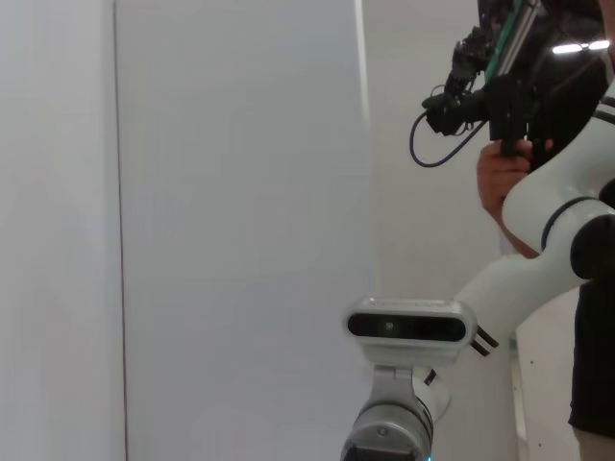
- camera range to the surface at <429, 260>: 148.8cm.
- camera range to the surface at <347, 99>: 75.7cm.
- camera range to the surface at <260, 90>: 76.8cm.
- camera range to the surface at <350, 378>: 74.0cm.
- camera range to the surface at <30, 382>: 60.7cm.
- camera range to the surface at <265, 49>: 76.9cm.
